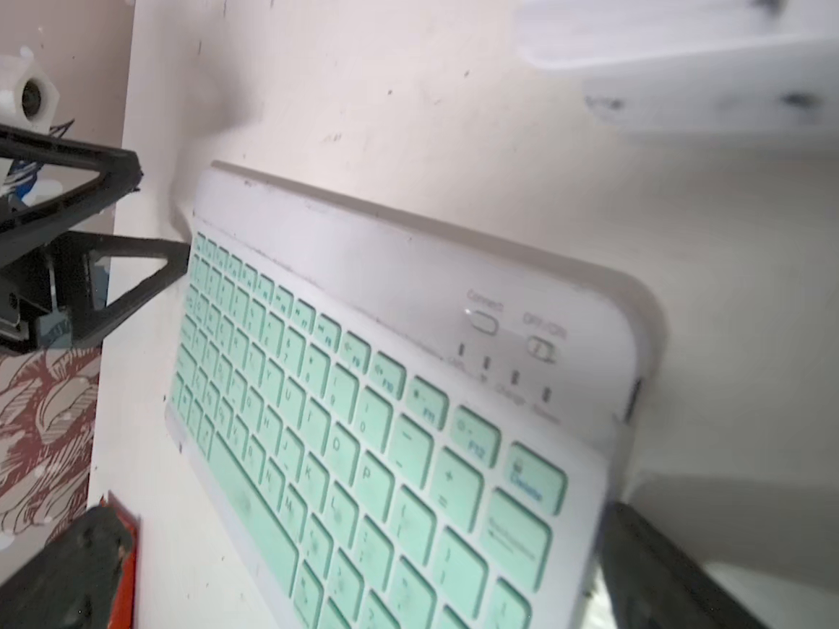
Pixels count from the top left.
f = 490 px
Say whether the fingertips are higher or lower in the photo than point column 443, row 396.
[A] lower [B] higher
A
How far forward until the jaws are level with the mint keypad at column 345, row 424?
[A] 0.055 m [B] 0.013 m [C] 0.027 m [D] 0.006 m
A
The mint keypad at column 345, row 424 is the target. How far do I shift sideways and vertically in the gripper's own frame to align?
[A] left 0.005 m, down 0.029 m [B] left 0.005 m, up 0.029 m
A
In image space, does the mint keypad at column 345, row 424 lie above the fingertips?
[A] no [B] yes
B
